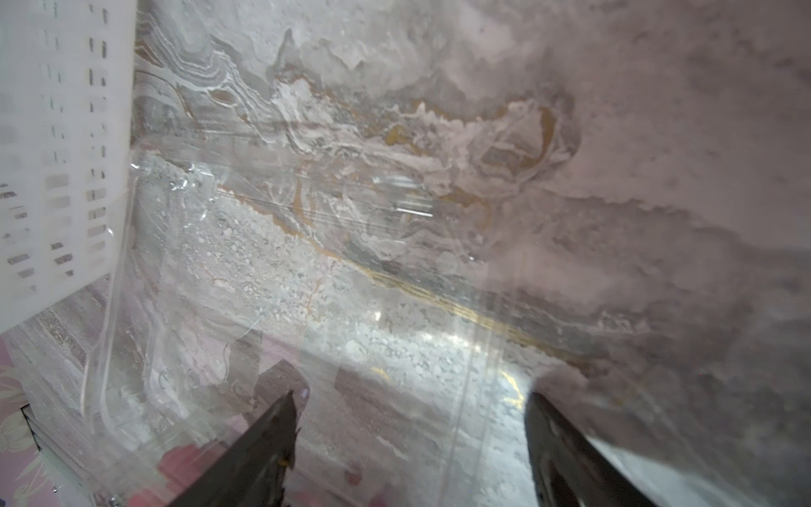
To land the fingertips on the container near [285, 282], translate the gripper 6 cm to the left, 2 cm up and 5 cm forward.
